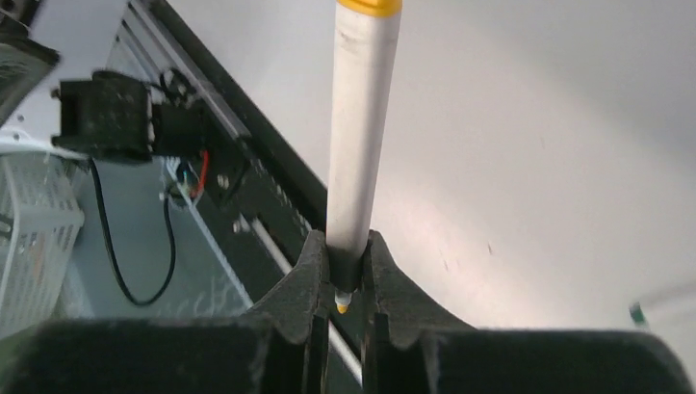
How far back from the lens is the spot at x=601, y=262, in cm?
25.0cm
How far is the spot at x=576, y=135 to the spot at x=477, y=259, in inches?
4.2in
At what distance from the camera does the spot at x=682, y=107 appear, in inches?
8.9in
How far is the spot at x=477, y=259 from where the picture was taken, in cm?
29.9cm
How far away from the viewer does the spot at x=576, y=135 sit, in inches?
10.2in
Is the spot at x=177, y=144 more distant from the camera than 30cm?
yep
